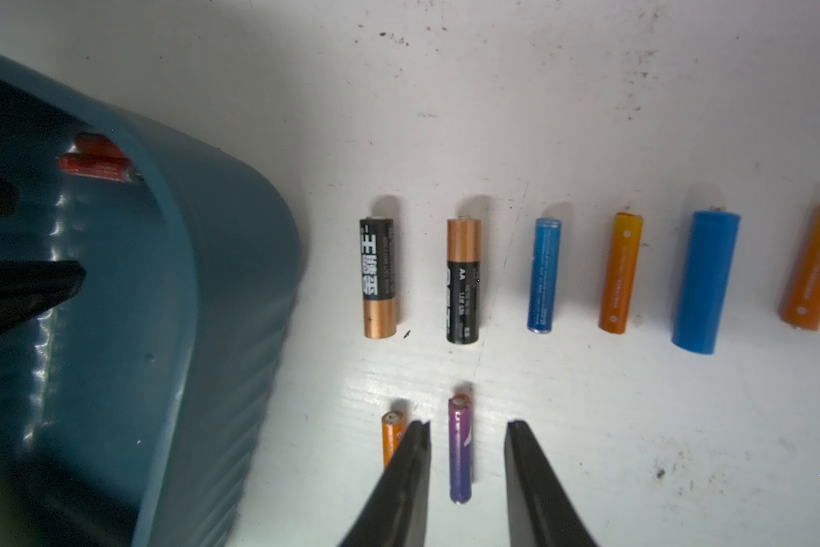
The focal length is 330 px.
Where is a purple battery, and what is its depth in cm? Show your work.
Location: (460, 403)
Edges: (459, 393), (459, 503)
Apparent span = 503 - 393 = 110 px
Actual span ≈ 4.7 cm
Distance = focal length · actual span / apparent span = 330 · 4.7 / 110 = 14.1 cm
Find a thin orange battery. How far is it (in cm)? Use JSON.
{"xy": [391, 421], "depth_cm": 15.1}
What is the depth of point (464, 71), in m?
0.136
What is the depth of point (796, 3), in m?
0.116
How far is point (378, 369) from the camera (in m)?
0.157
